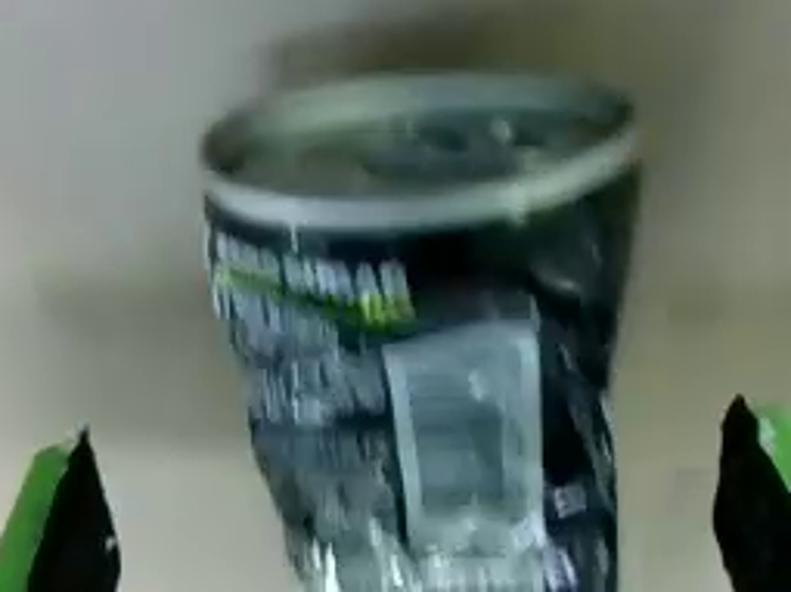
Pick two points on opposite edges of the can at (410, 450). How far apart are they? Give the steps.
Actual span ~ 4.2 cm
Opposite edges: (255, 450), (612, 450)
Apparent span = 612 - 255 = 357 px
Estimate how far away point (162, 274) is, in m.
0.17
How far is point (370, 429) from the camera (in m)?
0.12
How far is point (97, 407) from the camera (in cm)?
17.6
